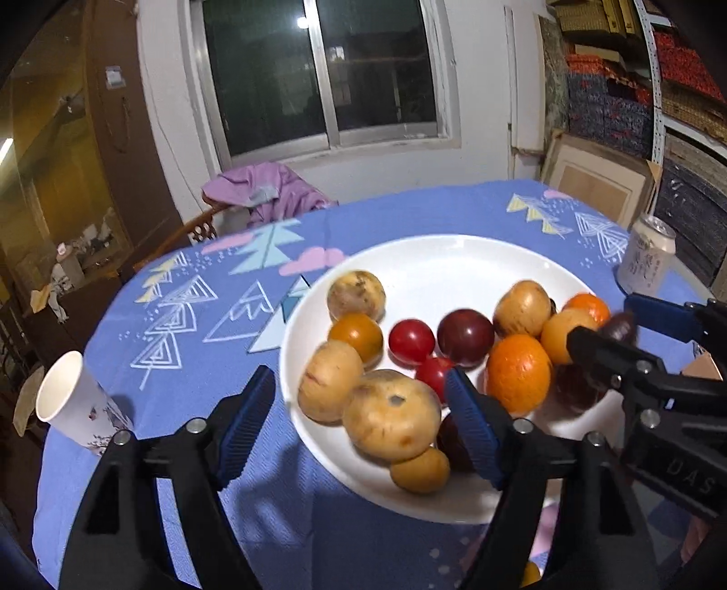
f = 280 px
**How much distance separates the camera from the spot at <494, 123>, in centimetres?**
104.5 centimetres.

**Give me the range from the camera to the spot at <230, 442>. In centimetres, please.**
6.9 centimetres.

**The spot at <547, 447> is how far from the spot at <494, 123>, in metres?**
1.463 metres.

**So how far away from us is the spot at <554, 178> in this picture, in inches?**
41.2 inches.

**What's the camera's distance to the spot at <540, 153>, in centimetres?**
108.3 centimetres.

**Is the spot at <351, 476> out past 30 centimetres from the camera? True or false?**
False.

